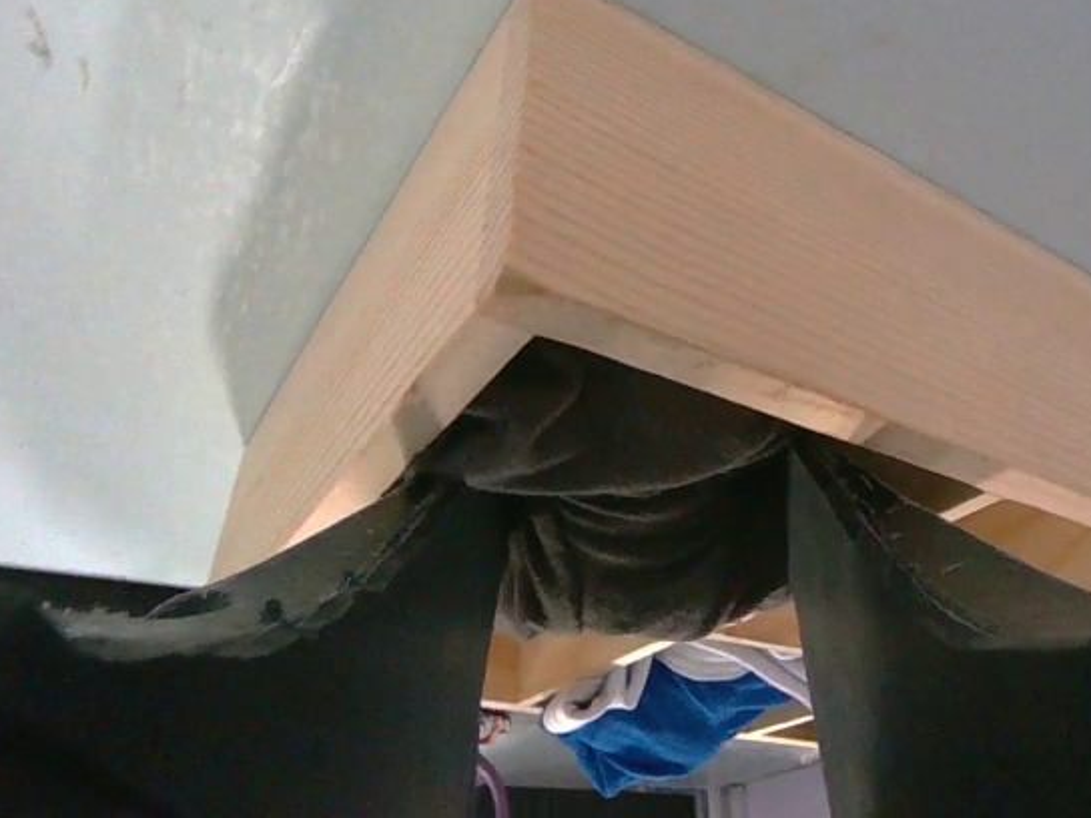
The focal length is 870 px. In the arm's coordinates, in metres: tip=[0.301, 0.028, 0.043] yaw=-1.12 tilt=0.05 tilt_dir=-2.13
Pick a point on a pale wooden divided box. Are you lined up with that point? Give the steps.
Pale wooden divided box: pixel (636, 215)
Spot straight below the gripper: (644, 439)
Offset right in the image ≈ 0.000 m
Offset up in the image ≈ 0.061 m
Image right, in the arm's axes = (cos(yaw), sin(yaw)) = (cos(-1.12), sin(-1.12)) = (0.436, -0.900)
Image up, in the arm's axes = (-sin(yaw), cos(yaw)) = (0.900, 0.436)
Move = offset right · image right + offset up · image up = 0.000 · (0.436, -0.900) + 0.061 · (0.900, 0.436) = (0.055, 0.027) m
New position = tip + move = (0.301, 0.028) + (0.055, 0.027) = (0.356, 0.055) m
Length of the move = √(0.055² + 0.027²) = 0.061 m
Lined up (within 0.02 m)? 0.061 ≥ 0.02, so no
